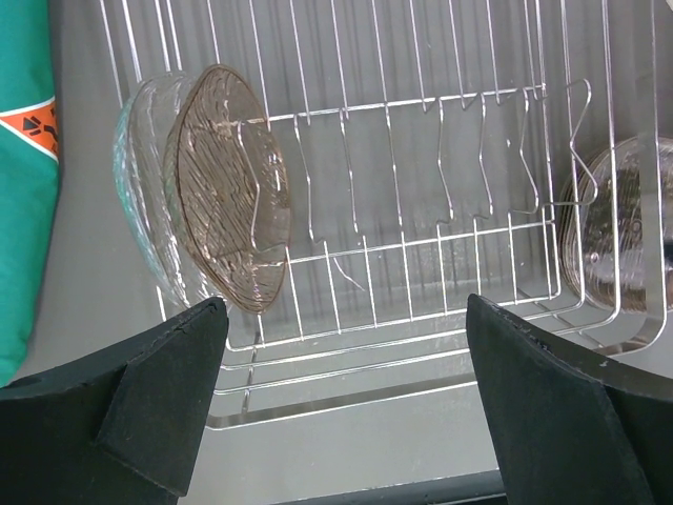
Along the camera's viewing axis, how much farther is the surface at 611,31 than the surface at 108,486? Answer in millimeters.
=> about 274mm
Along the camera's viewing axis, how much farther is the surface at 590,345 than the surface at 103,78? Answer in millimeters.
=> about 70mm
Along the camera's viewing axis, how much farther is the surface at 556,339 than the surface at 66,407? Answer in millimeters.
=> about 35mm
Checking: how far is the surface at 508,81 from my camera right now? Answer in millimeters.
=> about 347mm
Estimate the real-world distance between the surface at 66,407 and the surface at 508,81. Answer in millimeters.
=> about 378mm
